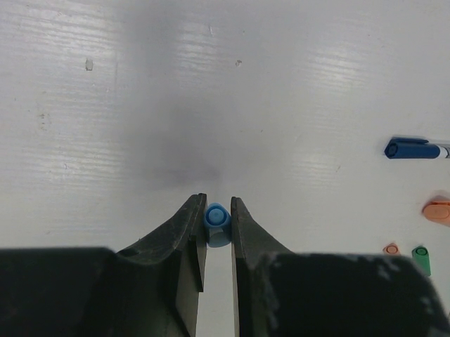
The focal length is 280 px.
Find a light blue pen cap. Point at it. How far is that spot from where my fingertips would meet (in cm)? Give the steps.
Where the fingertips would meet: at (219, 201), depth: about 15.0 cm
Light blue pen cap: at (218, 219), depth: about 12.4 cm
Ahead = object depth - fingertip depth = 12.4 - 15.0 = -2.6 cm
Right of the fingertips: about 0.0 cm
Down from the fingertips: about 0.6 cm
Distance = sqrt(ahead^2 + right^2 + down^2) = sqrt((-2.6)^2 + 0.0^2 + 0.6^2) = 2.7 cm
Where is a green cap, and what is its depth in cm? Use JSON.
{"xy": [420, 256], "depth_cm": 25.2}
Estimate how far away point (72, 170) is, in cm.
15.0
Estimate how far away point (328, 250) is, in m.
0.228
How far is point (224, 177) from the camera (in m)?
0.175
